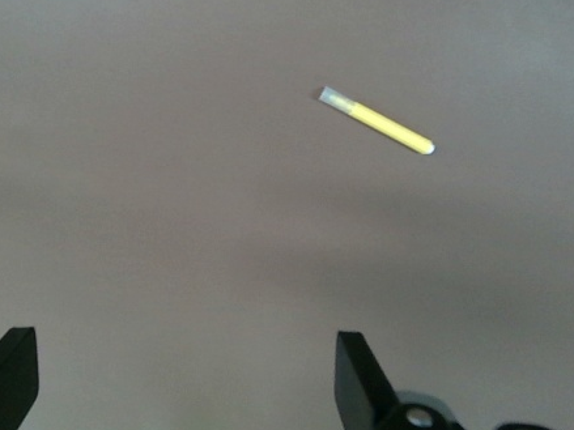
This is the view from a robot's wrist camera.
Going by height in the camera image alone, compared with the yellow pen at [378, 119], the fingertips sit lower.
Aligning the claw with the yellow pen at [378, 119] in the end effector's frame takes 17.4 cm right and 5.7 cm up.
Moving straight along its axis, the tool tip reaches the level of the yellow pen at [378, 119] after 37.3 cm.
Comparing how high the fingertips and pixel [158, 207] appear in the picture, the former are lower.
